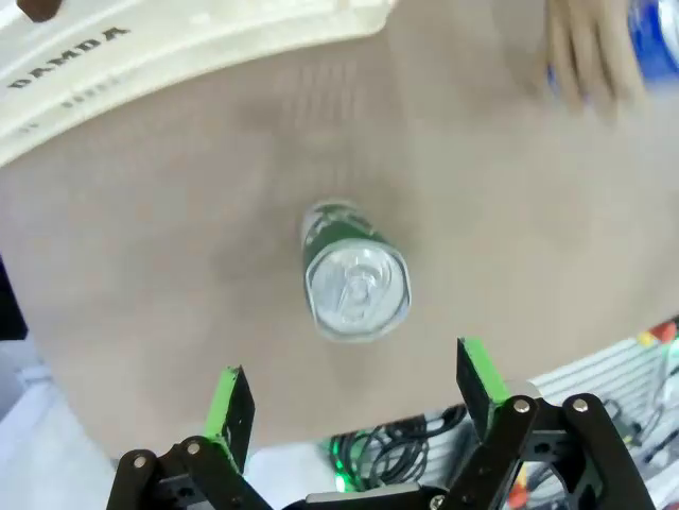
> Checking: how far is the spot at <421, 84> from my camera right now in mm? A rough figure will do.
281
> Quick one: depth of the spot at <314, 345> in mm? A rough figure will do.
339
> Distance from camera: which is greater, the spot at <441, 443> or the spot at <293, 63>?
spot at <441, 443>
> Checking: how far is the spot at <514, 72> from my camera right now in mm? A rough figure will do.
282
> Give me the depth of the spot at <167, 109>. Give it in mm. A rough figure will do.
269
